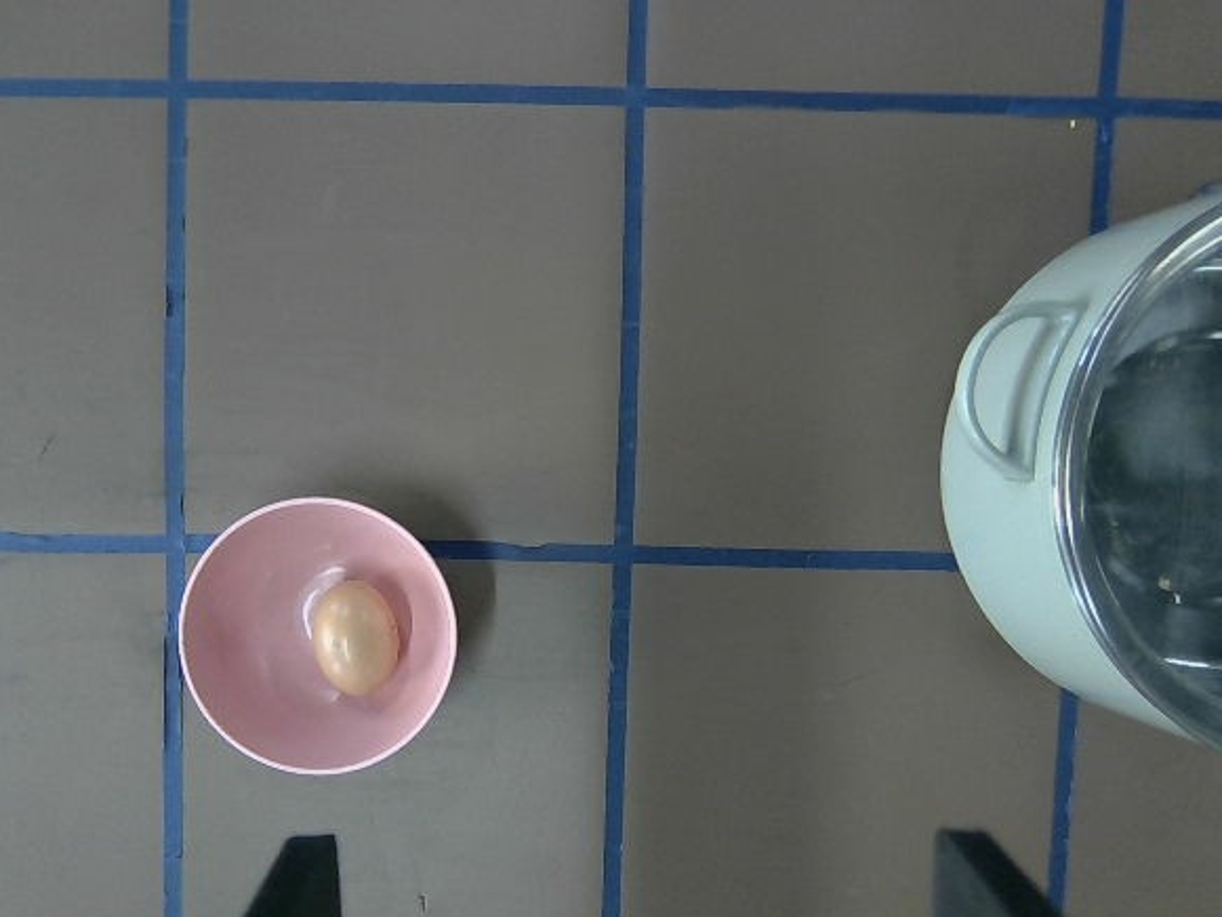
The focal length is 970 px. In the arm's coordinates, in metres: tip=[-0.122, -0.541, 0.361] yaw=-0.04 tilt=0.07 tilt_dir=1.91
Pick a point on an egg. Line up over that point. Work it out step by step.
Egg: at (356, 634)
Going straight down, the gripper lands at: (595, 586)
Offset right in the picture ≈ -0.124 m
Offset up in the picture ≈ -0.021 m
Picture right, in the arm's axes = (cos(yaw), sin(yaw)) = (cos(-0.04), sin(-0.04)) = (0.999, -0.040)
Picture up, in the arm's axes = (-sin(yaw), cos(yaw)) = (0.040, 0.999)
Move = offset right × picture right + offset up × picture up = -0.124 × (0.999, -0.040) + (-0.021) × (0.040, 0.999) = (-0.125, -0.016) m
New position = tip + move = (-0.122, -0.541) + (-0.125, -0.016) = (-0.247, -0.557) m
Length of the move = √((-0.125)² + (-0.016)²) = 0.126 m
Lined up to begin with (within 0.02 m)? 0.126 ≥ 0.02, so no
